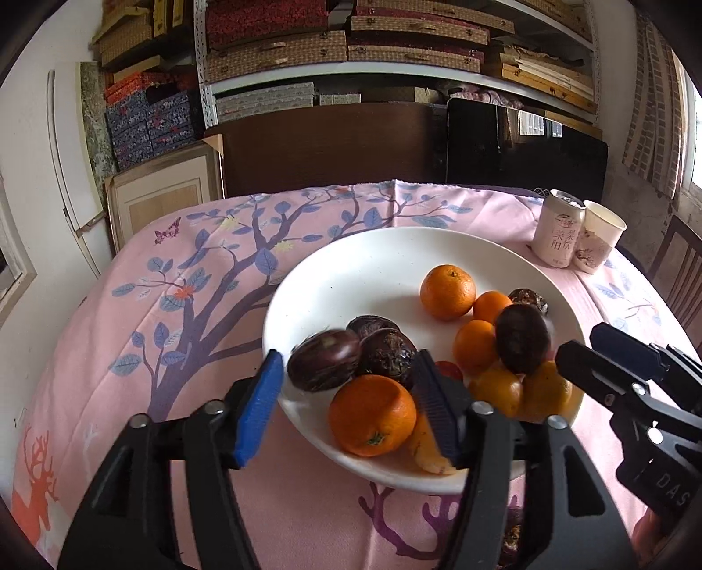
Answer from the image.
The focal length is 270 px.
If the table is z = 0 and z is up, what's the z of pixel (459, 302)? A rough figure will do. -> 30 mm
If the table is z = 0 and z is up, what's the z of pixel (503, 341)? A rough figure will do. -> 52 mm
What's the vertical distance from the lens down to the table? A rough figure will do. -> 170 mm
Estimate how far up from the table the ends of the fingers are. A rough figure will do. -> 58 mm
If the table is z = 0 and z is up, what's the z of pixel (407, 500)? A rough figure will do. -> 0 mm
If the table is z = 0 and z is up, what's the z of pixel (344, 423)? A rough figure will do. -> 46 mm
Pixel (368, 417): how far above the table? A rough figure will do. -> 51 mm
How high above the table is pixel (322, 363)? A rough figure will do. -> 56 mm
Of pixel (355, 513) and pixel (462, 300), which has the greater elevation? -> pixel (462, 300)
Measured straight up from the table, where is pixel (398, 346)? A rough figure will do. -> 44 mm
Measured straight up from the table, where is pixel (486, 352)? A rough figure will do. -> 33 mm
